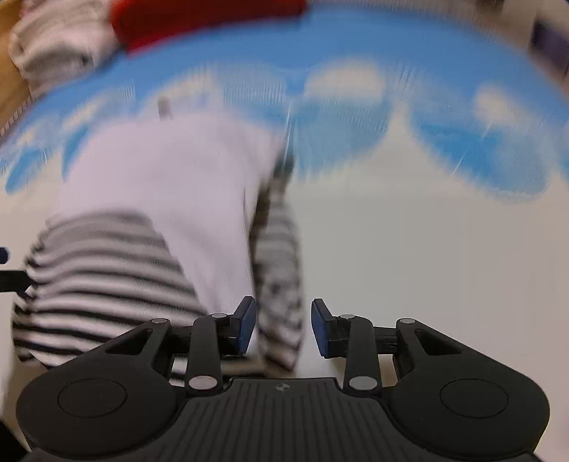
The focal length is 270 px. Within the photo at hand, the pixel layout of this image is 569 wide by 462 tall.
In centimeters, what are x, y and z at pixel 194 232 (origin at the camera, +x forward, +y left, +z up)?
(19.1, 6.6, -0.1)

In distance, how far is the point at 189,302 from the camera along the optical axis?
0.553 ft

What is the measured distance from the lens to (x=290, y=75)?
0.403 metres

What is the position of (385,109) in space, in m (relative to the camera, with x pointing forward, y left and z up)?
(0.331, -0.139, 0.169)

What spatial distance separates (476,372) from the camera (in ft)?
0.166

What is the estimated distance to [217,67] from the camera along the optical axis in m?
0.457

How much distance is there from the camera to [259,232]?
22.0cm

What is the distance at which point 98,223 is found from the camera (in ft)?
0.585

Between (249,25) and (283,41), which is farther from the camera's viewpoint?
(249,25)

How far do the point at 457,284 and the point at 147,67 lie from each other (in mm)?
751

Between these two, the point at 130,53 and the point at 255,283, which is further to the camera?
the point at 130,53

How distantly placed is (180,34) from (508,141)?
83.8 centimetres

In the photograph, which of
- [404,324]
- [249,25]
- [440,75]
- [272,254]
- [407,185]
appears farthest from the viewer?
[249,25]

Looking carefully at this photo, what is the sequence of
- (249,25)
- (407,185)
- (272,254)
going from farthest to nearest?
(249,25), (407,185), (272,254)

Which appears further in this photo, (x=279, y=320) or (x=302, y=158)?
(x=302, y=158)

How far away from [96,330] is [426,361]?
0.602 ft

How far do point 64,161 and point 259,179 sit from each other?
41.6cm

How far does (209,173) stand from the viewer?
0.210 m

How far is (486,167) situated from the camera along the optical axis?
0.870 ft

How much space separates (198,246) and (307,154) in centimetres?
16.6

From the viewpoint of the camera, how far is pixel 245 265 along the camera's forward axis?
0.194m

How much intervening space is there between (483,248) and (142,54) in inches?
36.01

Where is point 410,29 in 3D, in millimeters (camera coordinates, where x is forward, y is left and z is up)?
(536, -347, 565)
